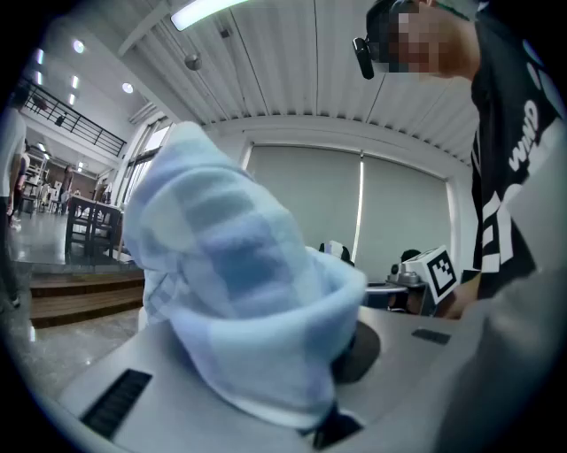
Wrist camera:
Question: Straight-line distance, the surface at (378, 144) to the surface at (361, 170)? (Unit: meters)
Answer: 0.50

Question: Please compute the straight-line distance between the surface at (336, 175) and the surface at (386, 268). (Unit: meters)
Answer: 1.47

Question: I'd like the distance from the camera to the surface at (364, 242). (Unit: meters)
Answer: 1.60

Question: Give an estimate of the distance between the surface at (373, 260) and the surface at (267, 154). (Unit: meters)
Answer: 2.18

